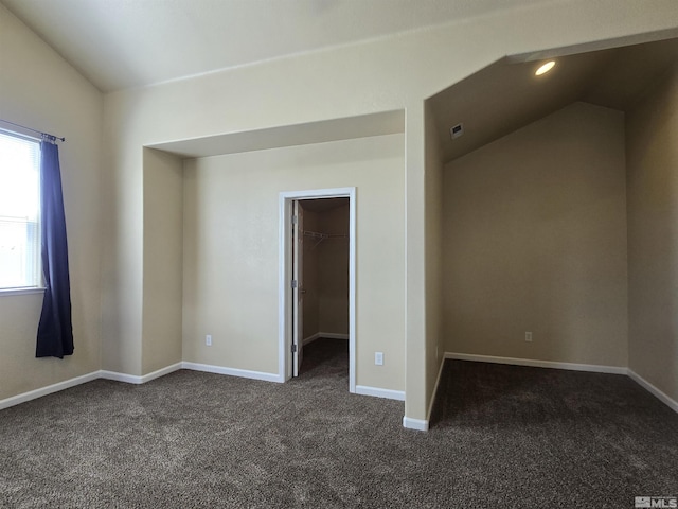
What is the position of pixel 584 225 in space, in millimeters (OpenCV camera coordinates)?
(3025, -359, 4250)

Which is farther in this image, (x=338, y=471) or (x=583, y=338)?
(x=583, y=338)

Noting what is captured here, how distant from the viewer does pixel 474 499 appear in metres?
1.92

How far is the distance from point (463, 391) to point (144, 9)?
458 cm

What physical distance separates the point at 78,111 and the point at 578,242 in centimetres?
598

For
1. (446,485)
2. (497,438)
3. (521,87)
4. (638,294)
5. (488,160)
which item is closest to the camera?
(446,485)

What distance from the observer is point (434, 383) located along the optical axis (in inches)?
136

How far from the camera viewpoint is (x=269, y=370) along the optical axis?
3854mm

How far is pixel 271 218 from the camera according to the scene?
3.87m

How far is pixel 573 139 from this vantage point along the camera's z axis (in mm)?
4297

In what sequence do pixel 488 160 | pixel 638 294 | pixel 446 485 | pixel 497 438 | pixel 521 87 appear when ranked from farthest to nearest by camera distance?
pixel 488 160 > pixel 638 294 > pixel 521 87 > pixel 497 438 > pixel 446 485

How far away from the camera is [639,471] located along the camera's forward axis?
220 centimetres

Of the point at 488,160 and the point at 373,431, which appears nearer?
the point at 373,431

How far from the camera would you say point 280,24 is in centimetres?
284

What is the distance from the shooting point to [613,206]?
4141 mm

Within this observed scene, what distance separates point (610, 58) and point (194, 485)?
490cm

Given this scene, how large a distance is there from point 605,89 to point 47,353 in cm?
644

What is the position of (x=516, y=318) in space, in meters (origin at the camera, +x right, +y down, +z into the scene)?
(2.33, 0.84, 4.53)

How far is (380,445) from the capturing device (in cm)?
248

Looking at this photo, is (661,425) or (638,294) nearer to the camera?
(661,425)

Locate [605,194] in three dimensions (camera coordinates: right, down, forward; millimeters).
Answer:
(3225, -725, 4172)

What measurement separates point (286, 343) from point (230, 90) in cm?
267

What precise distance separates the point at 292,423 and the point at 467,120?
326 cm
